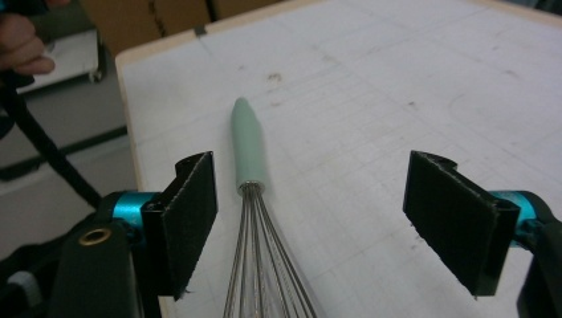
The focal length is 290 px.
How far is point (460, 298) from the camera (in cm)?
16.2
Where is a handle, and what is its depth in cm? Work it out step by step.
Location: (248, 150)
Endpoints: (232, 145), (262, 141)
Apparent size = √((262 - 232)² + (145 - 141)²) = 30 px
True size ≈ 2.6 cm
Depth = focal length × true size / apparent size = 290 × 2.6 / 30 = 25.1 cm
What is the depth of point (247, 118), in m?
0.267
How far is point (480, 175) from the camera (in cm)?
21.6
